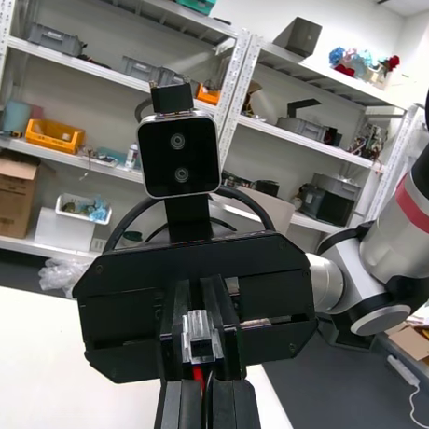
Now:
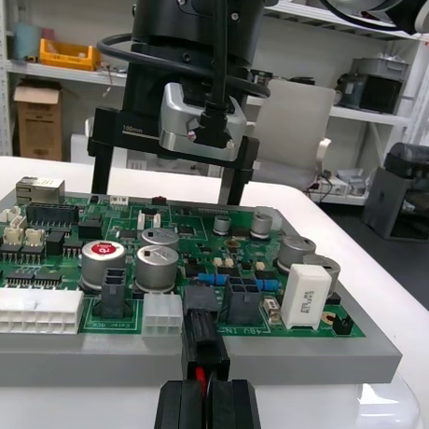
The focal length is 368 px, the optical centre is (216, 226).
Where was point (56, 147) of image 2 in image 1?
[23, 218]
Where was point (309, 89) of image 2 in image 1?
[272, 201]
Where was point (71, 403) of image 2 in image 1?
out of view
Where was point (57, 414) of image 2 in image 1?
out of view
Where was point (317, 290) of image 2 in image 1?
out of view
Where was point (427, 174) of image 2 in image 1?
hidden
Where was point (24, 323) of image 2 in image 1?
out of view
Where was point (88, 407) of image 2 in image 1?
out of view
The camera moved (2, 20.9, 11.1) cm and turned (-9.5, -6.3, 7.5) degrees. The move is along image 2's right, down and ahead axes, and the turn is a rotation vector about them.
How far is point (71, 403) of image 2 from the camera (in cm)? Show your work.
Same point in image 1: out of view, so can't triangulate
Estimated depth ≈ 13.2 cm
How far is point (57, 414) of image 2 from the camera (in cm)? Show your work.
Same point in image 1: out of view, so can't triangulate
Estimated depth ≈ 13.2 cm
